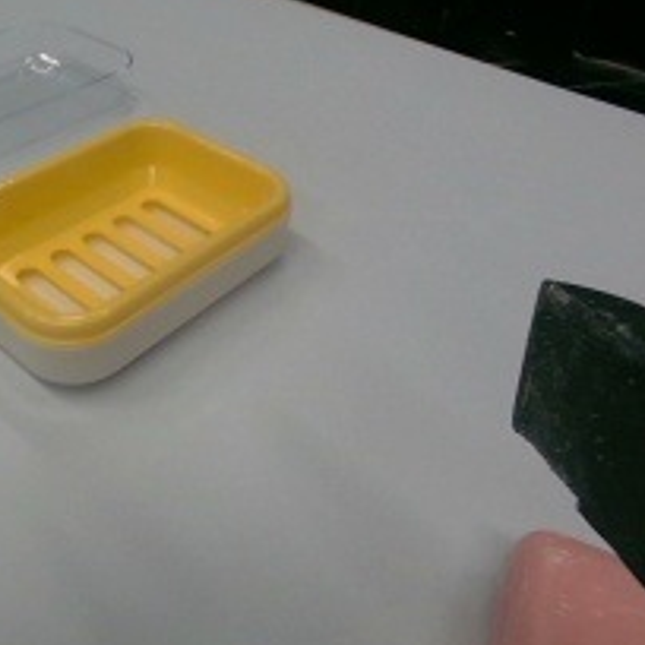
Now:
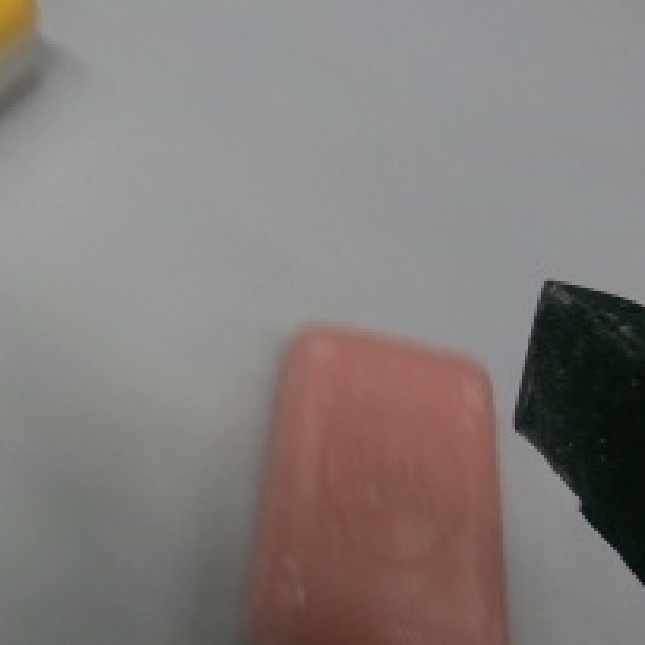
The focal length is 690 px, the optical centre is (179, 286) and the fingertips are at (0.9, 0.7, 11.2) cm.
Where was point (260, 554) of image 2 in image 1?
out of view
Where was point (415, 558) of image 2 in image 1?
out of view
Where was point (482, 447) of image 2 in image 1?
out of view
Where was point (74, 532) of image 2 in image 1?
out of view
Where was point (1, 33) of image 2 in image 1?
[259, 223]
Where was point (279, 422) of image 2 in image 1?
[506, 622]
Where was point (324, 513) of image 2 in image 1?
out of view
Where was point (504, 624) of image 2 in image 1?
out of view
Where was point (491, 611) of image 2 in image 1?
out of view
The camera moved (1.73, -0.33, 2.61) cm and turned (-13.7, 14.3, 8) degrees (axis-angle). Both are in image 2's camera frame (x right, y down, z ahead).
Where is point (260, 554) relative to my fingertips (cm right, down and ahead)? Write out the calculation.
Same point in image 1: out of view, so can't triangulate
Depth ≈ 14.8 cm
Right of the camera = (x − centre x) × depth / focal length = (260 − 179) × 14.8 / 690 = 1.7 cm
Down from the camera = (y − centre y) × depth / focal length = (554 − 286) × 14.8 / 690 = 5.7 cm
From the fingertips = (right, down, depth) − fingertips = (1.7, 5.7, 14.8) − (0.9, 0.7, 11.2) = (0.8, 5.0, 3.6) cm
Between the fingers? no
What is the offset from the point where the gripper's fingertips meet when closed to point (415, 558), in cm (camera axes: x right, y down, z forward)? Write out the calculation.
Same point in image 1: out of view, so can't triangulate
Depth ≈ 14.3 cm
Right of the camera = (x − centre x) × depth / focal length = (415 − 179) × 14.3 / 690 = 4.9 cm
Down from the camera = (y − centre y) × depth / focal length = (558 − 286) × 14.3 / 690 = 5.6 cm
From the fingertips = (right, down, depth) − fingertips = (4.9, 5.6, 14.3) − (0.9, 0.7, 11.2) = (4.0, 4.9, 3.1) cm
Between the fingers? no
